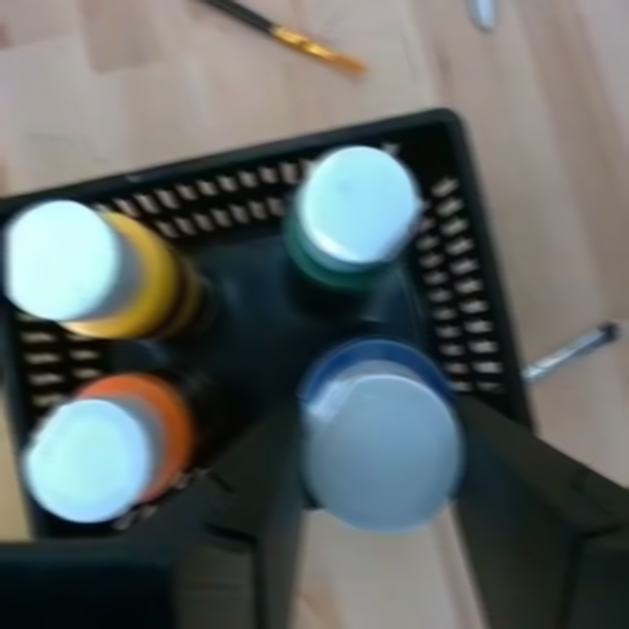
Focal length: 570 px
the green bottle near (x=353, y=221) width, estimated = 28 millimetres.
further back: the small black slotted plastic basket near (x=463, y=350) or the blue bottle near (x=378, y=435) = The small black slotted plastic basket.
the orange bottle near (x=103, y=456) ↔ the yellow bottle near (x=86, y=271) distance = 40 millimetres.
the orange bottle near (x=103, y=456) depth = 122 millimetres.
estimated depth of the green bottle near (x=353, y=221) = 126 millimetres.
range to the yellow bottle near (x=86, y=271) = 123 millimetres.
